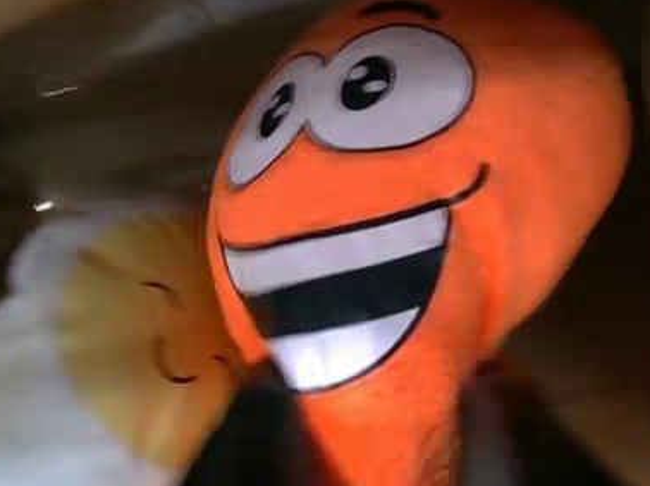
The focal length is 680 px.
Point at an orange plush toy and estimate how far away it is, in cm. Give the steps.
Position in the image: (423, 164)
Edges: (209, 226), (499, 343)
Apparent span = √((499 − 209)² + (343 − 226)²) = 313 px
Real span ≈ 4.3 cm
Distance = focal length × real span / apparent span = 680 × 4.3 / 313 = 9.3 cm
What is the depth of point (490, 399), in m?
0.079
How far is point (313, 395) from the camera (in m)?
0.082
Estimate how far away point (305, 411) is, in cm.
8.3
